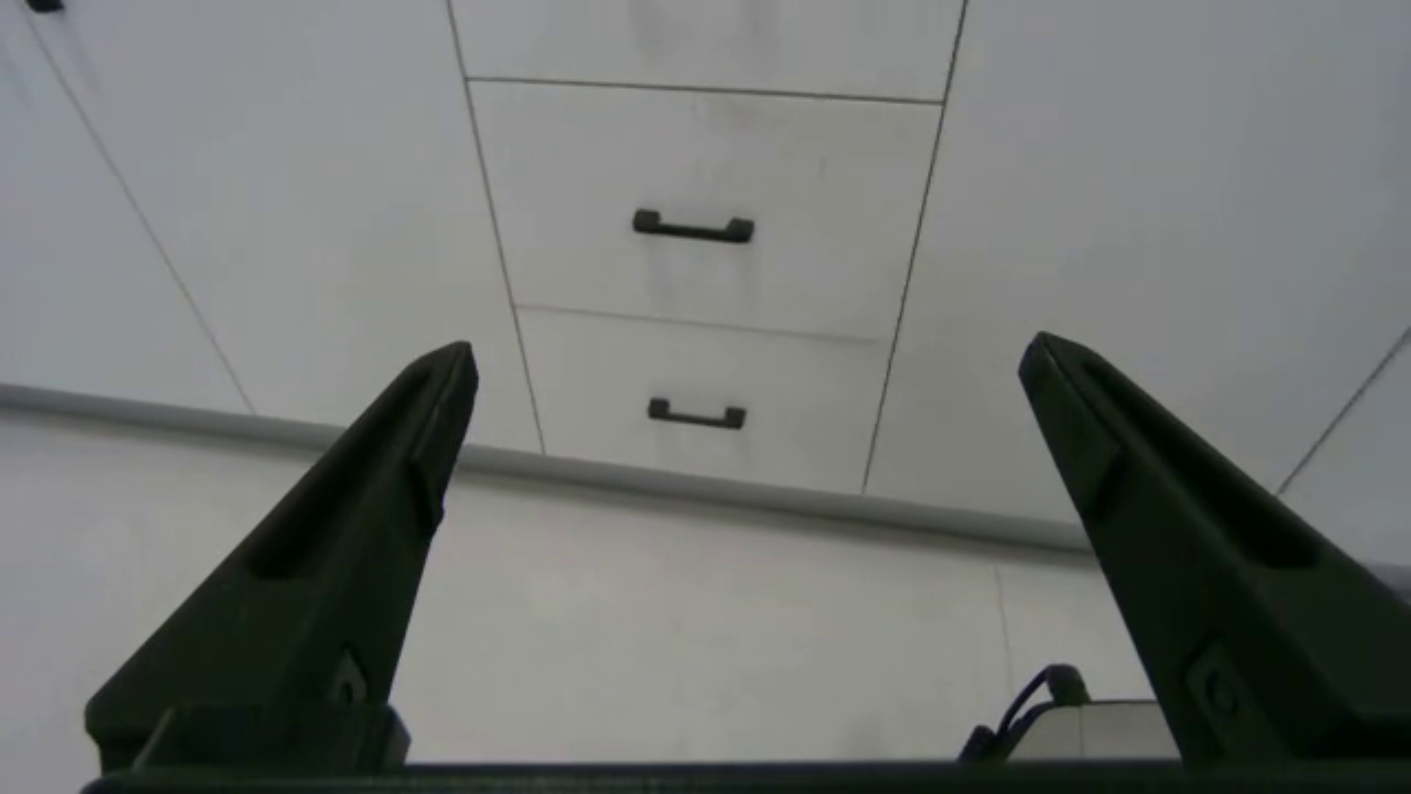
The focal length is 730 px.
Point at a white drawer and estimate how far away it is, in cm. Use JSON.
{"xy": [805, 166], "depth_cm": 57.6}
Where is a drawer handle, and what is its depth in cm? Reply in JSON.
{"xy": [737, 232], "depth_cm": 60.6}
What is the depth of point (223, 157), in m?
0.668
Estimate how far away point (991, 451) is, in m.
0.734
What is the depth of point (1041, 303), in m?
0.619
